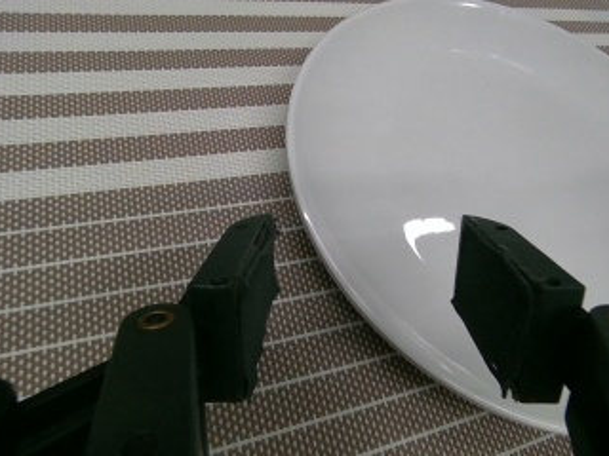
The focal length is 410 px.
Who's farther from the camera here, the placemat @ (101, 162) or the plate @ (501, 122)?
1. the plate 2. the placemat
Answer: 1
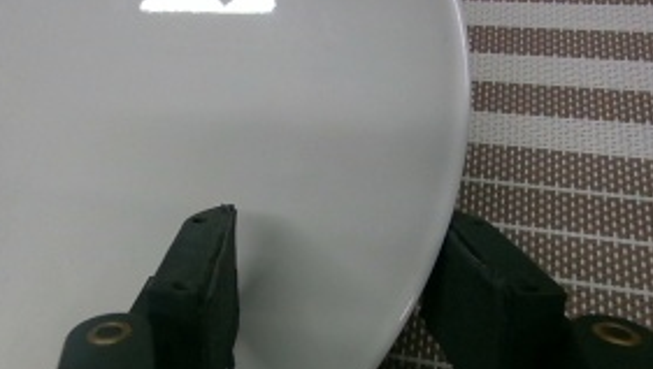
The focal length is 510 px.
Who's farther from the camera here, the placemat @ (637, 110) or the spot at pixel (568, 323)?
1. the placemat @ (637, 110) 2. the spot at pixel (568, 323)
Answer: 1
